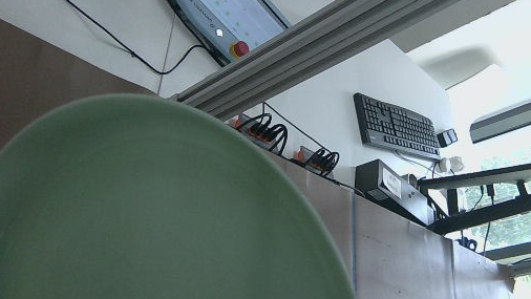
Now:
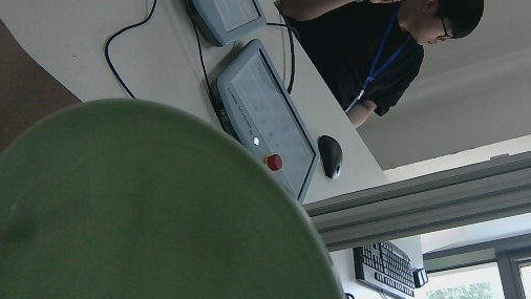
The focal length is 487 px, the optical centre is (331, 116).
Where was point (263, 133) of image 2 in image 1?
[228, 24]
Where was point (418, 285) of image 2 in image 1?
[444, 145]
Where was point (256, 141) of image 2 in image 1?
[220, 32]
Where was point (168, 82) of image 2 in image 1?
out of view
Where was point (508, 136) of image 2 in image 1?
out of view
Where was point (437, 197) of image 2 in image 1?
[301, 42]
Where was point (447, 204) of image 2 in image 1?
[314, 46]
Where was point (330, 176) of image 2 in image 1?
hidden
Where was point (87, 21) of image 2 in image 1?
out of view
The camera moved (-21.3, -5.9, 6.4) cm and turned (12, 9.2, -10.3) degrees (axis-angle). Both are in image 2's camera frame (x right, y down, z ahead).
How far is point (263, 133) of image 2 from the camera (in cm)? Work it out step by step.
Same point in image 1: (228, 24)
Lens distortion: small
With the camera's turn undone = (228, 24) rotated by (-12, -9.2, 10.3) degrees = (156, 101)
Parallax in x = 156 - 263 = -107 px
Pixels from centre = 156 - 331 = -175 px
Depth = (focal length * move right - pixels from centre * move ahead) / parallax = (487 * (-21.3) - (-175) * 6.4) / (-107) = (-10373.1 - (-1120)) / (-107) = -9253.1 / (-107) = 86.5 cm
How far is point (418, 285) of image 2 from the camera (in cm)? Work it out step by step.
Same point in image 1: (444, 145)
Lens distortion: small
With the camera's turn undone = (444, 145) rotated by (-12, -9.2, 10.3) degrees = (350, 261)
Parallax in x = 350 - 418 = -68 px
Pixels from centre = 350 - 331 = 19 px
Depth = (focal length * move right - pixels from centre * move ahead) / parallax = (487 * (-21.3) - 19 * 6.4) / (-68) = (-10373.1 - 121.6) / (-68) = -10494.7 / (-68) = 154.3 cm
